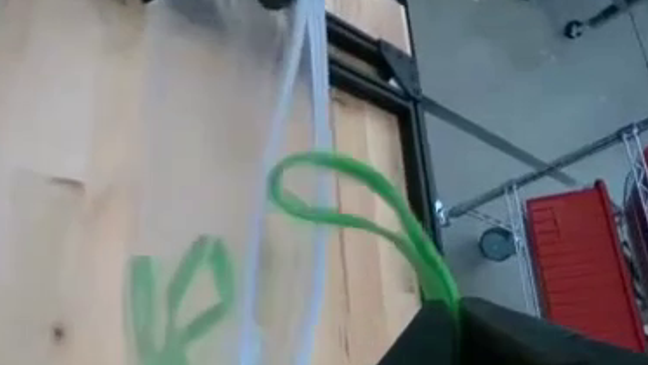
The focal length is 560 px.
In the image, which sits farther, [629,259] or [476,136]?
[476,136]

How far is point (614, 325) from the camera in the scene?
122.8 centimetres

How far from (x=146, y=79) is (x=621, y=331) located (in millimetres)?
1205

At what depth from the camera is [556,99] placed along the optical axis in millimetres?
3044

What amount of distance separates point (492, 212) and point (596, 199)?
31.1 centimetres

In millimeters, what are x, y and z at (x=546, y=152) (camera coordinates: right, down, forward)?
(1104, -152, 2685)

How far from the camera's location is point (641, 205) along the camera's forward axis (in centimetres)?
117.7

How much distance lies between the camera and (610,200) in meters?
1.357

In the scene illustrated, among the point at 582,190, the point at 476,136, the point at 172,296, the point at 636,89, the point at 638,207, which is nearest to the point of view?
the point at 172,296

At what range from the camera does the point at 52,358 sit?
0.329 meters

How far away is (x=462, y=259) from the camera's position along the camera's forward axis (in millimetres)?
1870

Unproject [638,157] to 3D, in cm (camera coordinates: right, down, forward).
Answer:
(73.5, -6.1, 123.5)

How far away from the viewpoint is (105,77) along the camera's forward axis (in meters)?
0.425

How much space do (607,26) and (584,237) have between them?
11.399ft

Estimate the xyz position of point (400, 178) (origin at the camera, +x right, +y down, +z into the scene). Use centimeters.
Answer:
(8.4, -0.4, 60.4)

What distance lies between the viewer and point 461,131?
2.216 metres

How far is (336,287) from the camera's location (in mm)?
483

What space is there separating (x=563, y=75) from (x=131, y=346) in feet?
11.154

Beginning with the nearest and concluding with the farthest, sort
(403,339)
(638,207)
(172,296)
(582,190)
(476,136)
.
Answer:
(403,339), (172,296), (638,207), (582,190), (476,136)

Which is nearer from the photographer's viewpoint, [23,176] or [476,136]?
[23,176]

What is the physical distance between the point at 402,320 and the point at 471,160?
68.80 inches

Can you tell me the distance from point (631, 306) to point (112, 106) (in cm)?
123.7

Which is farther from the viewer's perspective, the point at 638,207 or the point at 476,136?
the point at 476,136
